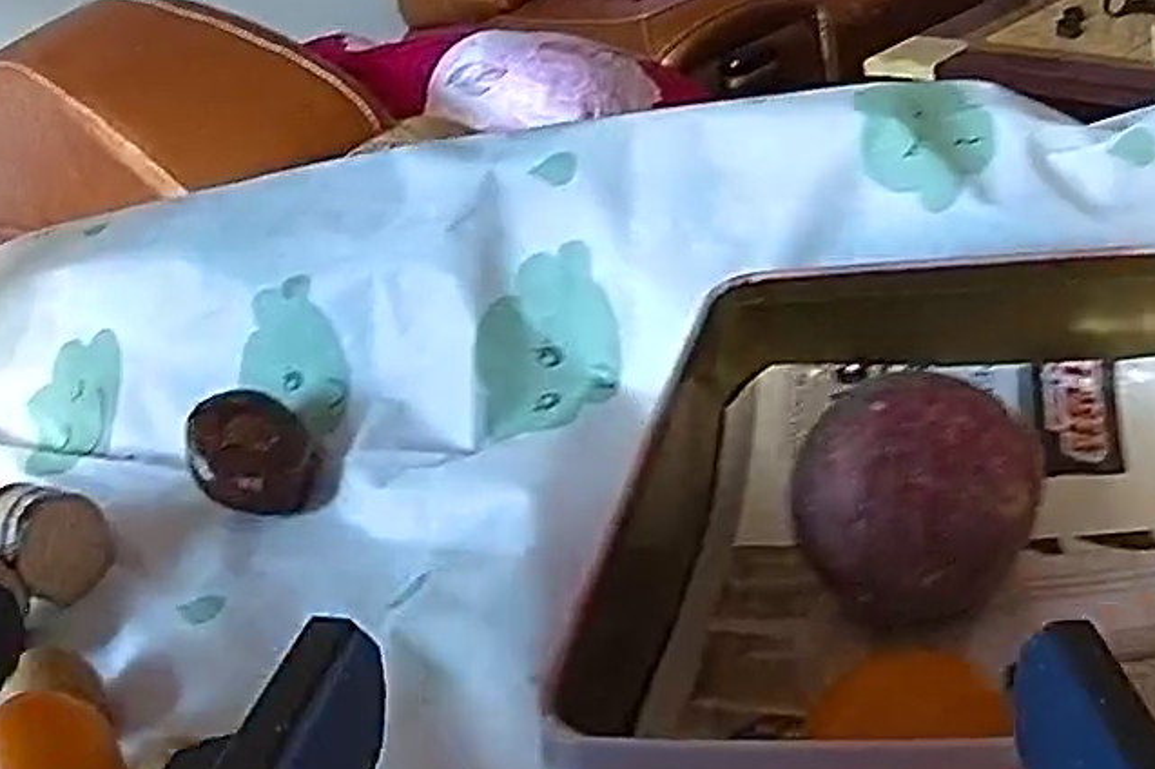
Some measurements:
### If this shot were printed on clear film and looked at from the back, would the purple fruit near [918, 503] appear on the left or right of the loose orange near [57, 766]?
left

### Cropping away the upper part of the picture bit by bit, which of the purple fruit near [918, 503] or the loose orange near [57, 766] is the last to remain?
the loose orange

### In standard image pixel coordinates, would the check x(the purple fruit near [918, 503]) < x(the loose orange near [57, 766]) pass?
no

